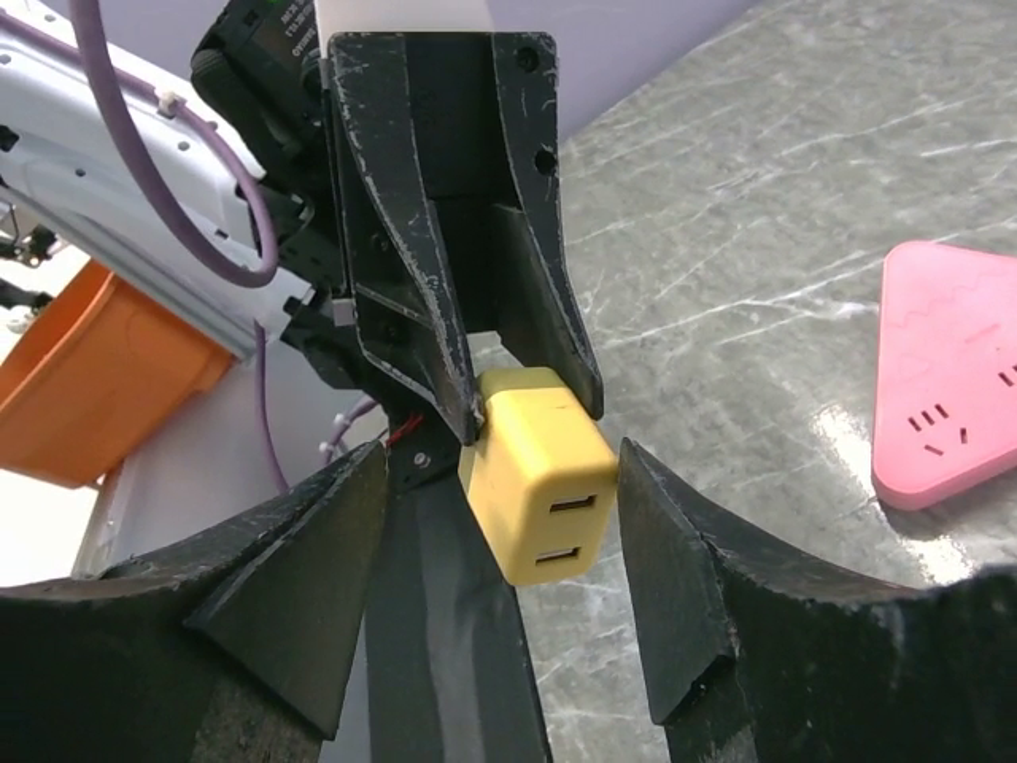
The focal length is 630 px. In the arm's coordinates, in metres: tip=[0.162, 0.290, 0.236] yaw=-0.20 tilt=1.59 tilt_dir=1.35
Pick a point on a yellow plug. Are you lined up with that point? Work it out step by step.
Yellow plug: at (537, 476)
Going straight down, the gripper lands at: (499, 456)
Offset right in the picture ~ 0.011 m
Offset up in the picture ~ -0.009 m
Picture right, in the arm's axes = (cos(yaw), sin(yaw)) = (cos(-0.20), sin(-0.20)) = (0.980, -0.199)
Picture up, in the arm's axes = (-sin(yaw), cos(yaw)) = (0.199, 0.980)
Move = offset right * picture right + offset up * picture up = 0.011 * (0.980, -0.199) + (-0.009) * (0.199, 0.980) = (0.009, -0.011) m
Target = tip + move = (0.162, 0.290) + (0.009, -0.011) = (0.171, 0.279) m
Distance to move = sqrt(0.009**2 + (-0.011)**2) = 0.014 m
Lined up (within 0.02 m)? 0.014 < 0.02, so yes
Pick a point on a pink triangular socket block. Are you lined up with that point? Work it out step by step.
Pink triangular socket block: at (944, 433)
Going straight down, the gripper lands at: (499, 456)
Offset right in the picture ~ 0.110 m
Offset up in the picture ~ 0.082 m
Picture right, in the arm's axes = (cos(yaw), sin(yaw)) = (cos(-0.20), sin(-0.20)) = (0.980, -0.199)
Picture up, in the arm's axes = (-sin(yaw), cos(yaw)) = (0.199, 0.980)
Move = offset right * picture right + offset up * picture up = 0.110 * (0.980, -0.199) + 0.082 * (0.199, 0.980) = (0.124, 0.058) m
Target = tip + move = (0.162, 0.290) + (0.124, 0.058) = (0.286, 0.348) m
Distance to move = sqrt(0.124**2 + 0.058**2) = 0.137 m
Lined up (within 0.02 m)? 0.137 >= 0.02, so no
